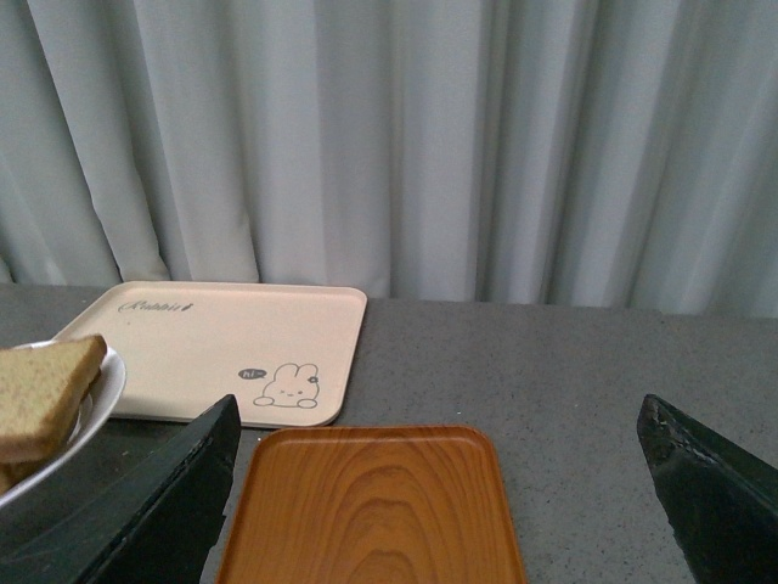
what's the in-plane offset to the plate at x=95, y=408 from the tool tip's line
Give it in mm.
239 mm to the left / 194 mm down

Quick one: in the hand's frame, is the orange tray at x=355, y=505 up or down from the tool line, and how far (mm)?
279 mm down

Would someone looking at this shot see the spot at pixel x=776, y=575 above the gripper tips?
no

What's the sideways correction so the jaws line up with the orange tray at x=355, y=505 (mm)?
37 mm to the left

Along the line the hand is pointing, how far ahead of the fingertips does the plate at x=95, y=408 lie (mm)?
about 206 mm

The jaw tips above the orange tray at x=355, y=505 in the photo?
yes

